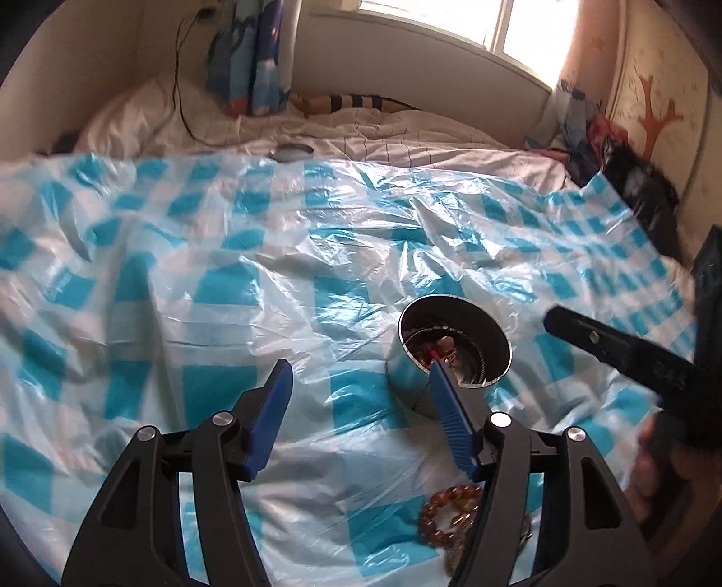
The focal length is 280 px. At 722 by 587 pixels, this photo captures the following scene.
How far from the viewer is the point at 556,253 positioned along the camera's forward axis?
408 millimetres

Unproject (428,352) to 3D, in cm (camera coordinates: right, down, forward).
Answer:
(5.9, 4.9, 22.5)

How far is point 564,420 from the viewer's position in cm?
20.1

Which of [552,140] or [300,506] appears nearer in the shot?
[300,506]

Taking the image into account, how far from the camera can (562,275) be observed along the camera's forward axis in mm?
358

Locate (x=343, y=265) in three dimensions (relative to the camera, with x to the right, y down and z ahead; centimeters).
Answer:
(-1.7, -3.1, 30.1)

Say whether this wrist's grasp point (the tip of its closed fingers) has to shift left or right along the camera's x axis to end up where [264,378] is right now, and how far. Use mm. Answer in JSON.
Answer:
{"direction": "left", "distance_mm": 66}

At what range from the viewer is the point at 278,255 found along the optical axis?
274 millimetres

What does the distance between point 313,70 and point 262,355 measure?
0.960 m

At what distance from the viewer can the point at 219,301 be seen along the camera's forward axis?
0.208 metres

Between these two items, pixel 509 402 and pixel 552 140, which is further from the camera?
pixel 552 140

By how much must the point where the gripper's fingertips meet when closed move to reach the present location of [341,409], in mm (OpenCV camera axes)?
(-12, 47, 55)

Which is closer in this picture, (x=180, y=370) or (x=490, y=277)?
(x=180, y=370)

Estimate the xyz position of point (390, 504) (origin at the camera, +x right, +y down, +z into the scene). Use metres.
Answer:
(0.021, 0.136, 0.143)

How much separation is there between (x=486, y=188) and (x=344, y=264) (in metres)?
0.406

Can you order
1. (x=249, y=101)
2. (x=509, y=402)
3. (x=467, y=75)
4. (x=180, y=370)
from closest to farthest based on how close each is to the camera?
(x=180, y=370) → (x=509, y=402) → (x=249, y=101) → (x=467, y=75)

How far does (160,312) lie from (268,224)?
21.2 centimetres

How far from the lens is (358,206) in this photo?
0.410m

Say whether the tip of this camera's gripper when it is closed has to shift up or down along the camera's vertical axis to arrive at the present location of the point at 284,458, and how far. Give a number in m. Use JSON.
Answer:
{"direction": "down", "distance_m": 0.071}

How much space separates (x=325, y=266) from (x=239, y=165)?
338 mm

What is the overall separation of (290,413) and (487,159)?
30.00 inches

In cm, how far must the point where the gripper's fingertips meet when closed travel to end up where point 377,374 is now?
9.6

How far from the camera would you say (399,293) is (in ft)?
0.979

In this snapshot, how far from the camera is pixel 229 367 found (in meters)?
0.176

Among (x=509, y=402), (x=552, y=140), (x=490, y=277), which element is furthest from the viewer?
(x=552, y=140)

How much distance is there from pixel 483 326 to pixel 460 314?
2.5cm

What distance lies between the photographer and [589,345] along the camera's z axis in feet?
0.376
